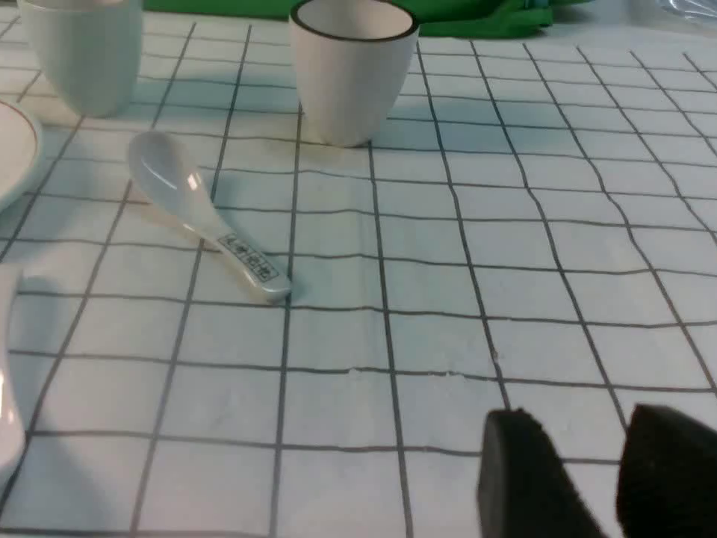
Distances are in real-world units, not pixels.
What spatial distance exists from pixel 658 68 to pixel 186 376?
0.48 m

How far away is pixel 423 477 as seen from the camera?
25.4 cm

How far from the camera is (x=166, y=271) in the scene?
0.33 meters

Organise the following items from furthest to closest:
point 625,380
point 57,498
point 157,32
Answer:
point 157,32 → point 625,380 → point 57,498

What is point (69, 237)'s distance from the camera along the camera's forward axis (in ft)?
1.13

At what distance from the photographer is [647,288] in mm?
351

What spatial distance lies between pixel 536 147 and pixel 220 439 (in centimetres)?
30.0

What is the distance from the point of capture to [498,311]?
12.94 inches

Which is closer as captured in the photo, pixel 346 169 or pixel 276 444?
pixel 276 444

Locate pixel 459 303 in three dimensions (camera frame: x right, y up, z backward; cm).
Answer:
(4.9, -1.7, -33.1)

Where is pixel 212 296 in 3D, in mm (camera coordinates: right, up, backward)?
(-70, -13, -320)

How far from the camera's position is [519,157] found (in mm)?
444

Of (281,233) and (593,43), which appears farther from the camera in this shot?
(593,43)

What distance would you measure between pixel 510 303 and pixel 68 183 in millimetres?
252

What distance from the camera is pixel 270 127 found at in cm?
44.8

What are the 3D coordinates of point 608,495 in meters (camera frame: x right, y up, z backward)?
(0.093, -0.084, -0.255)

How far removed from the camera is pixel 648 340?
0.32 metres

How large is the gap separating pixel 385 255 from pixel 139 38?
0.719ft

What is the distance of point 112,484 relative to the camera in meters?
0.24

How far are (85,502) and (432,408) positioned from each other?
0.14 meters

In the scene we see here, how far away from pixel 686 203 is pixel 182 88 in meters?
0.34

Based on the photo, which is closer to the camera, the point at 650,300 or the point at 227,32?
the point at 650,300

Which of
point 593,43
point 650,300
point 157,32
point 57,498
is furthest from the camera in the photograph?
point 593,43
